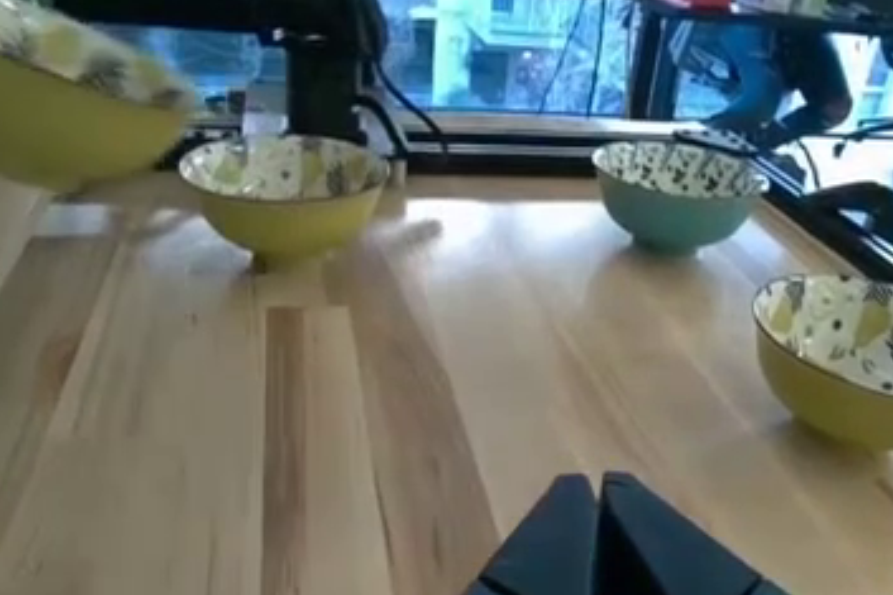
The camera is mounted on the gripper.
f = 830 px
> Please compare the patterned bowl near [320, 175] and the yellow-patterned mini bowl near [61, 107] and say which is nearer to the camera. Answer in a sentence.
The yellow-patterned mini bowl sits closer.
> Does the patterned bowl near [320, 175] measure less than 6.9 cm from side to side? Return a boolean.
False
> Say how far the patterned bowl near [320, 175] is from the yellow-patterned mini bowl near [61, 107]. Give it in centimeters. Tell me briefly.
Roughly 23.0 cm.
